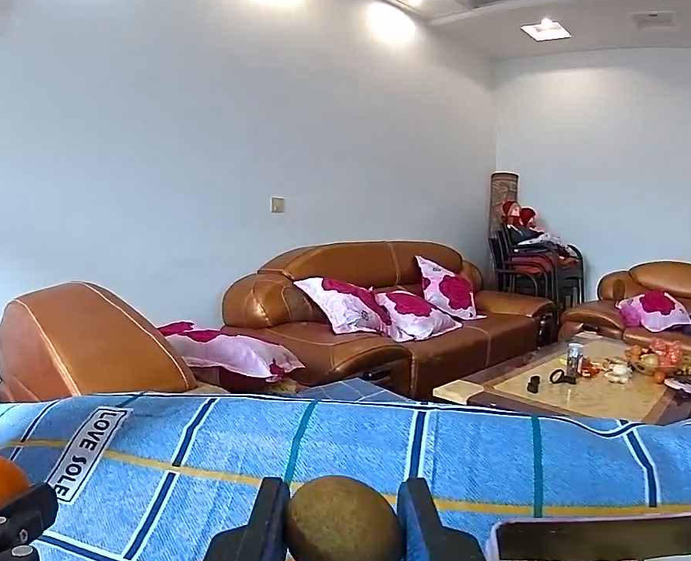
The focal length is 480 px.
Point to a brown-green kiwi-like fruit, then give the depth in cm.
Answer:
(344, 541), 9.3 cm

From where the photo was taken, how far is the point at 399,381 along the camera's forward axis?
2.04 meters

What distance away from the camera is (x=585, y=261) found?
379.4 centimetres

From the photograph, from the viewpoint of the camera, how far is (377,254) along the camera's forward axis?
2.97m

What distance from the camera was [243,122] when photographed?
101.10 inches

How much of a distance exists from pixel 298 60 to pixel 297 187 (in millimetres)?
846

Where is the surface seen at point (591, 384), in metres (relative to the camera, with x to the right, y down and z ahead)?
(0.851, 0.327, 1.469)

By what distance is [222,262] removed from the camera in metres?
2.52

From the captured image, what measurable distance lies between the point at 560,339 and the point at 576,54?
9.066 ft

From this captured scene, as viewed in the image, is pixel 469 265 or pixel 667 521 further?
pixel 469 265

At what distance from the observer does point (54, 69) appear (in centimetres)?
182.6

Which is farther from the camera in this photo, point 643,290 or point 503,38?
point 503,38

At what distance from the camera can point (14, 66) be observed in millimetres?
1687

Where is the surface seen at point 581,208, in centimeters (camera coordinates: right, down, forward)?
(205.2, -70.4, 382.4)

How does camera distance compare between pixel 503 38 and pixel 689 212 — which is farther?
pixel 503 38

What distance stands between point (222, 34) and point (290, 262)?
1.41 meters

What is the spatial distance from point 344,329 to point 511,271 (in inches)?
82.56

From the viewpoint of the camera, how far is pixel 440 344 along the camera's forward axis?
233.0 cm
